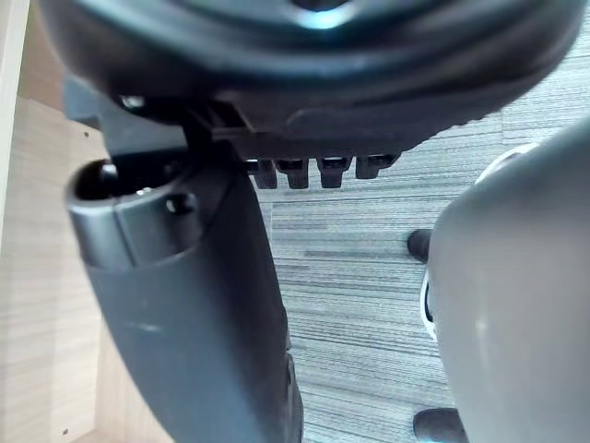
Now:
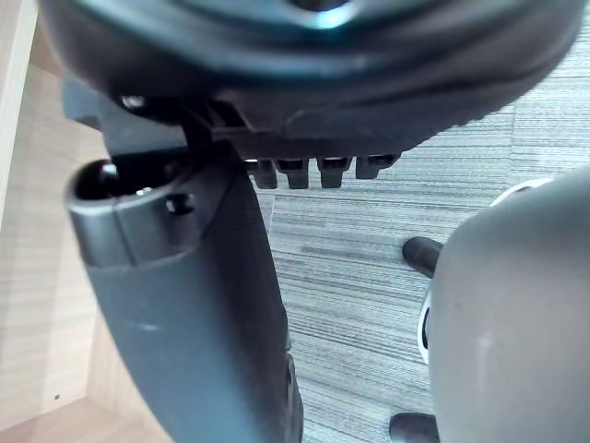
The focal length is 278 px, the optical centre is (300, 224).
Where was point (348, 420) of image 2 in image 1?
[371, 423]
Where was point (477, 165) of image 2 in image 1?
[472, 153]
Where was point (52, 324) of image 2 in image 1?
[54, 356]
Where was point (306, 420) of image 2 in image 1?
[327, 428]
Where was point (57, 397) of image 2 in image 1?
[65, 432]
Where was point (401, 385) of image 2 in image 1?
[421, 381]
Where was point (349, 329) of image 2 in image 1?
[362, 329]
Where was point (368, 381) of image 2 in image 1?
[387, 381]
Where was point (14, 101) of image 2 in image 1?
[4, 125]
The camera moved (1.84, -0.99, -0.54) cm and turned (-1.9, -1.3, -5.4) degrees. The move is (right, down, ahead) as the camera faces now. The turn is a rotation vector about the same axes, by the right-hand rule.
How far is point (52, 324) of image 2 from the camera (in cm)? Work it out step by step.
Same point in image 1: (54, 356)
Lens distortion: small
Without the rotation = (54, 356) rotated by (1.9, 1.3, 5.4) degrees = (58, 320)
Parallax in x = 58 - 52 = 6 px, too small to triangulate
Depth ~ 65.7 cm
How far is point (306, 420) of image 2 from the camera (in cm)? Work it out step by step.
Same point in image 1: (327, 428)
Lens distortion: small
Without the rotation = (327, 428) rotated by (1.9, 1.3, 5.4) degrees = (314, 416)
Parallax in x = 314 - 306 = 8 px, too small to triangulate
Depth ~ 61.7 cm
